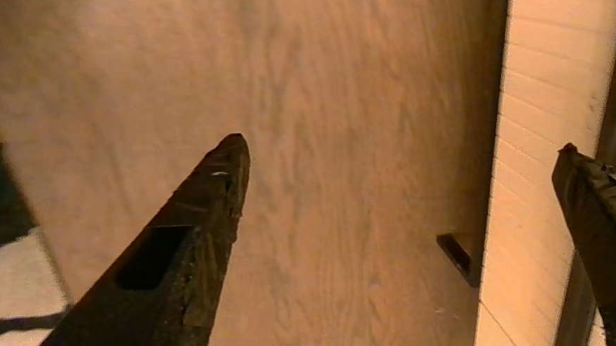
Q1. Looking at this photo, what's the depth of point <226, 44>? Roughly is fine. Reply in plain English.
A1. Roughly 45 cm.

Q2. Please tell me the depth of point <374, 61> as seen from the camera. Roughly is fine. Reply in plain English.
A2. About 48 cm from the camera.

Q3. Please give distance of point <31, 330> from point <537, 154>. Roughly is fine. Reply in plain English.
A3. About 55 cm, straight-line.

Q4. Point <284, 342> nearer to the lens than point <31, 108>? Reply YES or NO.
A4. NO

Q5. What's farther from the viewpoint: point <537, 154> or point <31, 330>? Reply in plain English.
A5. Point <31, 330>.

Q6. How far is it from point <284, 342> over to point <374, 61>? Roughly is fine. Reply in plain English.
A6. My estimate is 39 cm.

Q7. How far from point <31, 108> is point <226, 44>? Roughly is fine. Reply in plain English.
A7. It comes to 18 cm.

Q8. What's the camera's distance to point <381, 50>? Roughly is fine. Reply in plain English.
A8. I'd estimate 48 cm.

